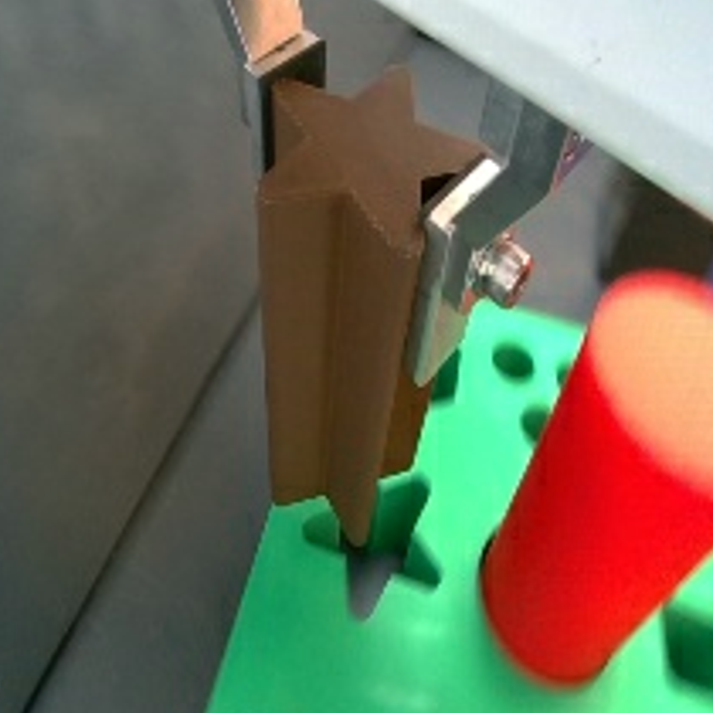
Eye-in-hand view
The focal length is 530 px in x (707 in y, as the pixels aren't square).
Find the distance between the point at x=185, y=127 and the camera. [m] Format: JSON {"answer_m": 0.32}
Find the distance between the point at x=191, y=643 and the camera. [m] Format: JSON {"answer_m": 0.23}
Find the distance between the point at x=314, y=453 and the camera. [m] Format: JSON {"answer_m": 0.17}
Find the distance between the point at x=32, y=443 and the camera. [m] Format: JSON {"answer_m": 0.23}
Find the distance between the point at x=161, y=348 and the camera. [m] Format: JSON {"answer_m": 0.28}
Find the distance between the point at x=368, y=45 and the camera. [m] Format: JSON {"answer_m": 0.49}
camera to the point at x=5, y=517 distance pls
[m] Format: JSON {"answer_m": 0.21}
